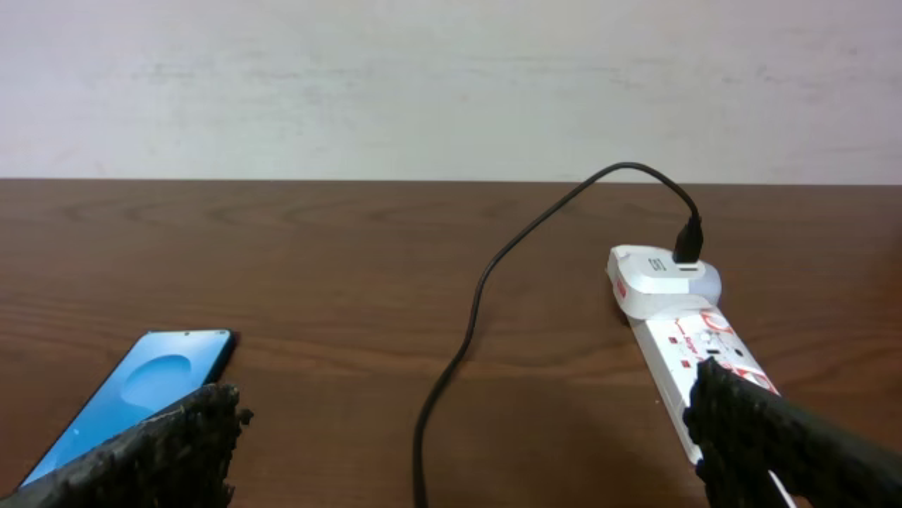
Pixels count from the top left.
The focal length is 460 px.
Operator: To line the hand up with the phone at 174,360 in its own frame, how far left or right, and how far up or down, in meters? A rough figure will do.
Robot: The gripper should go 0.20 m to the left and 0.14 m down.
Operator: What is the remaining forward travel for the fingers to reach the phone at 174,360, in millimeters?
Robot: Something like 194 mm.
